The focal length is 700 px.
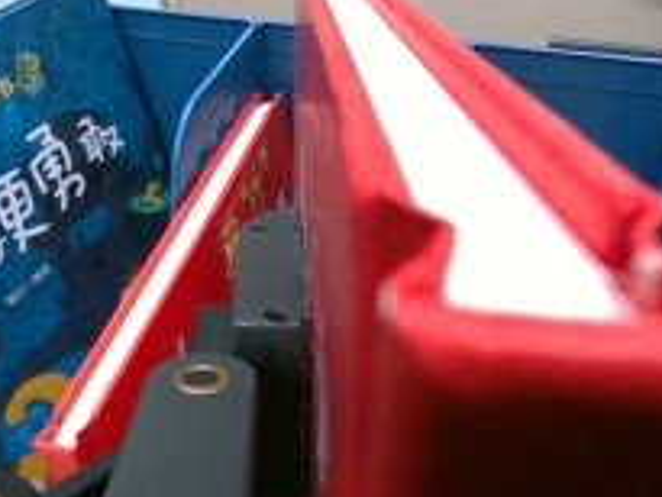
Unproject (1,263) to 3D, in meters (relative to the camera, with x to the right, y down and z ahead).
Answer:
(-0.118, 0.005, 0.244)

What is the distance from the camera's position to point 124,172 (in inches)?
11.71

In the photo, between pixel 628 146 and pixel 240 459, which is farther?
pixel 628 146

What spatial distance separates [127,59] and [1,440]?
161 mm

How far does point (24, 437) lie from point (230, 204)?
125 mm

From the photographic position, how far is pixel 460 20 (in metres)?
1.385

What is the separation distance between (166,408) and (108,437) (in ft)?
0.331

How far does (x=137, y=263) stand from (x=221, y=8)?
1.282 metres

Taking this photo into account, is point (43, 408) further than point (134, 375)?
Yes

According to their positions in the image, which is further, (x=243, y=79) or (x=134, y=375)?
(x=243, y=79)

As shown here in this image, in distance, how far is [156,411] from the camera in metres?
0.073

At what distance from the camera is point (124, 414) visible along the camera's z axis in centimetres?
17.1

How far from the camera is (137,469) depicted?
0.065 meters

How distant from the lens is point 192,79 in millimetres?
296

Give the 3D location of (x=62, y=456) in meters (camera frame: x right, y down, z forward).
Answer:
(-0.060, 0.046, 0.154)

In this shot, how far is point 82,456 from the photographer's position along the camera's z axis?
0.156 metres

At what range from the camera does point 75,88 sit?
0.877 feet
